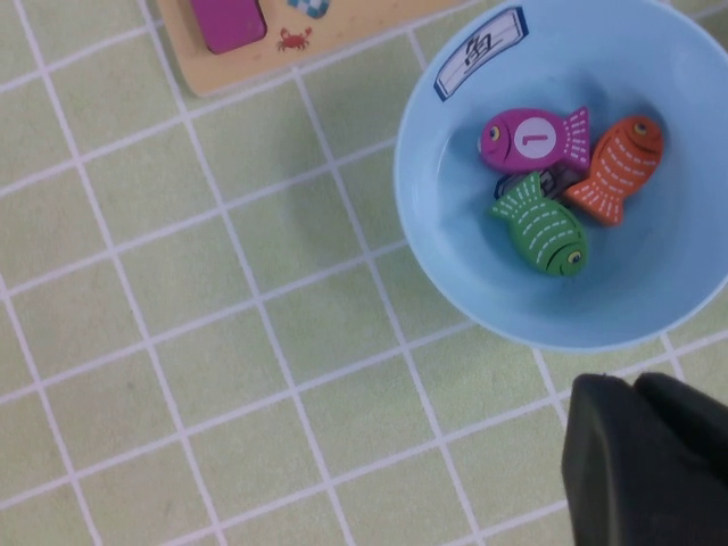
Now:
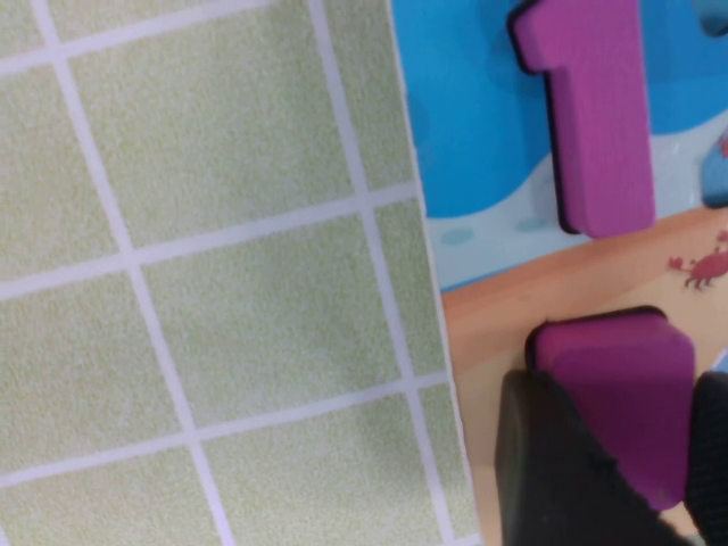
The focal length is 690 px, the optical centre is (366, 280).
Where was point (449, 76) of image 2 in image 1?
out of view
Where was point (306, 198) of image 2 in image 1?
out of view
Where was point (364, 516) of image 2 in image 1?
[137, 106]
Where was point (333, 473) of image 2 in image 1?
[118, 82]
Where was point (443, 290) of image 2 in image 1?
out of view
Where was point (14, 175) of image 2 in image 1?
out of view
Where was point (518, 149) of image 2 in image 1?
out of view
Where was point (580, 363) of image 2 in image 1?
out of view
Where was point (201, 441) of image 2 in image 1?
[48, 74]
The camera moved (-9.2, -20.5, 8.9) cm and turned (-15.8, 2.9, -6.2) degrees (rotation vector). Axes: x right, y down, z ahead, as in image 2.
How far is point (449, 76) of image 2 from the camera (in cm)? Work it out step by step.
In image 1: out of view, so can't triangulate
Estimated depth: about 10.6 cm
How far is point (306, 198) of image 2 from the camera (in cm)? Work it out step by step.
In image 1: out of view, so can't triangulate
Estimated depth: about 13.7 cm
